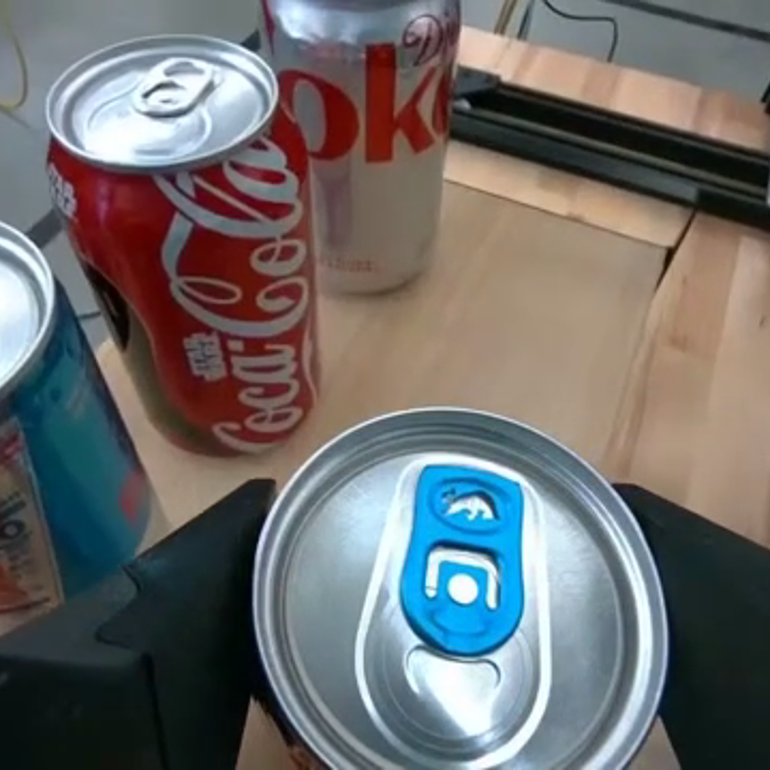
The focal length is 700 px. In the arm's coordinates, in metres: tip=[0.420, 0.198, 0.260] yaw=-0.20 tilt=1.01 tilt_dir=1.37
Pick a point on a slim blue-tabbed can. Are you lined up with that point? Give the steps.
Slim blue-tabbed can: at (463, 589)
Spot straight below the gripper: (444, 512)
Offset right in the image ~ 0.000 m
Offset up in the image ~ -0.019 m
Image right, in the arm's axes = (cos(yaw), sin(yaw)) = (cos(-0.20), sin(-0.20)) = (0.980, -0.199)
Image up, in the arm's axes = (-sin(yaw), cos(yaw)) = (0.199, 0.980)
Move = offset right * image right + offset up * image up = 0.000 * (0.980, -0.199) + (-0.019) * (0.199, 0.980) = (-0.004, -0.019) m
New position = tip + move = (0.420, 0.198) + (-0.004, -0.019) = (0.416, 0.179) m
Length of the move = sqrt((-0.004)**2 + (-0.019)**2) = 0.019 m
Lined up (within 0.02 m)? 0.019 < 0.02, so yes
